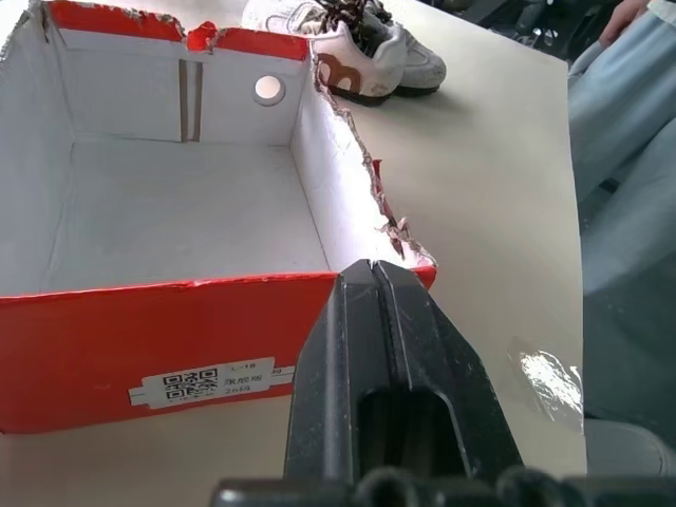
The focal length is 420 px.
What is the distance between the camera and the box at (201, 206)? 223 mm
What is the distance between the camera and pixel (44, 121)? 187 mm
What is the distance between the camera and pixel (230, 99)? 243 mm
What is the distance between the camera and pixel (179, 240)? 205 mm
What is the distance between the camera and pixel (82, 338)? 105 mm
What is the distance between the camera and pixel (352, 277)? 80 mm
